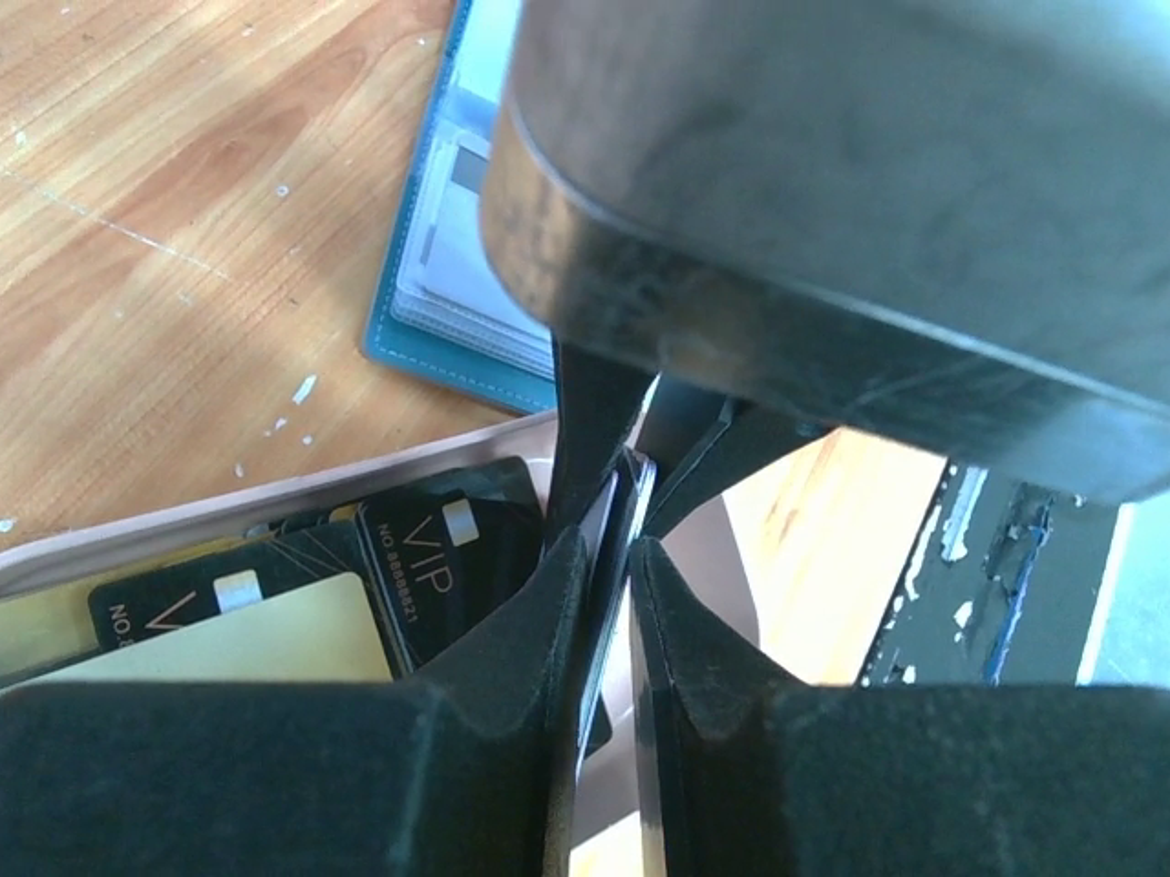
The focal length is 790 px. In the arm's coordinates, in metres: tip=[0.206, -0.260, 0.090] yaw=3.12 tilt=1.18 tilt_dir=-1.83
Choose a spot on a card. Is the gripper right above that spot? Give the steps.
Card: at (159, 602)
Where the gripper would land: (483, 568)
Error right in the picture: about -0.073 m
Error up in the picture: about -0.012 m
Picture right, in the arm's axes = (cos(yaw), sin(yaw)) = (cos(3.12), sin(3.12)) = (-1.000, 0.022)
Picture up, in the arm's axes = (-sin(yaw), cos(yaw)) = (-0.022, -1.000)
Move = error right * picture right + error up * picture up = -0.073 * (-1.000, 0.022) + (-0.012) * (-0.022, -1.000) = (0.073, 0.010) m
New position = tip + move = (0.206, -0.260) + (0.073, 0.010) = (0.279, -0.250) m
Length of the move = sqrt(0.073^2 + 0.010^2) = 0.074 m
Lined up (within 0.02 m)? 0.074 >= 0.02, so no
